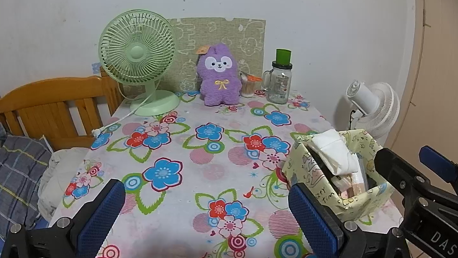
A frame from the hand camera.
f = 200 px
A graduated filter darkens the photo progressively toward its bottom edge. Which of the wooden bedhead or the green desk fan gets darkened more?
the wooden bedhead
If the purple plush toy slid into the green desk fan, which way would the green desk fan get knocked from the camera's view, left or right?
left
Splitting the picture with one vertical line so the wooden bedhead and the green desk fan land on different sides, which side gets the wooden bedhead: left or right?
left
Because of the wooden bedhead, which side of the frame is the risky lane, right or left?
left
